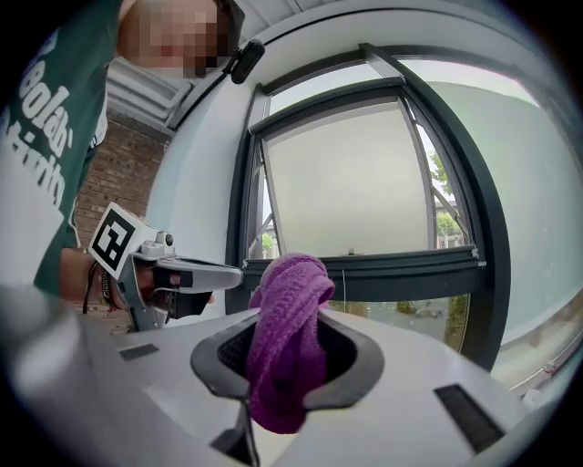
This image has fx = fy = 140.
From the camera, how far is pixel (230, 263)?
52.1 cm
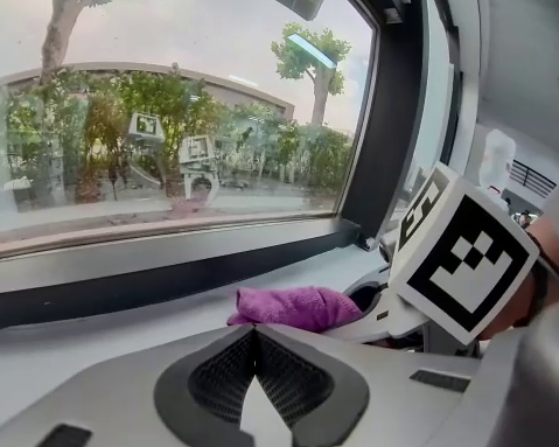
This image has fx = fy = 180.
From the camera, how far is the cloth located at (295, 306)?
15.7 cm
